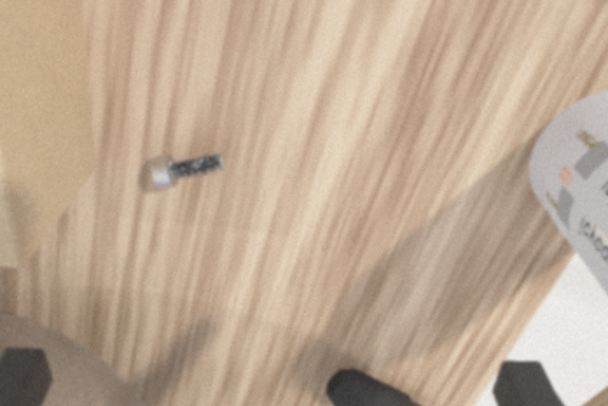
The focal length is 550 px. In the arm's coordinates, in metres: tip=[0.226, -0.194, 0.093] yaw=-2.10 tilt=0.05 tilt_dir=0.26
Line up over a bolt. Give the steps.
Bolt: pixel (184, 167)
Where the gripper would land: (288, 142)
Gap right in the picture ≈ -0.034 m
Gap up in the picture ≈ -0.007 m
Picture right, in the arm's axes = (cos(yaw), sin(yaw)) = (cos(-2.10), sin(-2.10)) = (-0.505, -0.863)
Picture up, in the arm's axes = (-sin(yaw), cos(yaw)) = (0.863, -0.505)
Move = gap right × picture right + gap up × picture up = -0.034 × (-0.505, -0.863) + (-0.007) × (0.863, -0.505) = (0.011, 0.033) m
Target = tip + move = (0.226, -0.194) + (0.011, 0.033) = (0.237, -0.161) m
Length of the move = √(0.011² + 0.033²) = 0.035 m
Lined up before moving (within 0.02 m)? 0.035 ≥ 0.02, so no
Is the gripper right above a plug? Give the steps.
Plug: pixel (376, 403)
Where the gripper would land: (288, 142)
Gap right in the picture ≈ 0.041 m
Gap up in the picture ≈ -0.112 m
Picture right, in the arm's axes = (cos(yaw), sin(yaw)) = (cos(-2.10), sin(-2.10)) = (-0.505, -0.863)
Picture up, in the arm's axes = (-sin(yaw), cos(yaw)) = (0.863, -0.505)
Move = gap right × picture right + gap up × picture up = 0.041 × (-0.505, -0.863) + (-0.112) × (0.863, -0.505) = (-0.117, 0.021) m
Target = tip + move = (0.226, -0.194) + (-0.117, 0.021) = (0.109, -0.173) m
Length of the move = √((-0.117)² + 0.021²) = 0.119 m
Lined up (within 0.02 m)? 0.119 ≥ 0.02, so no
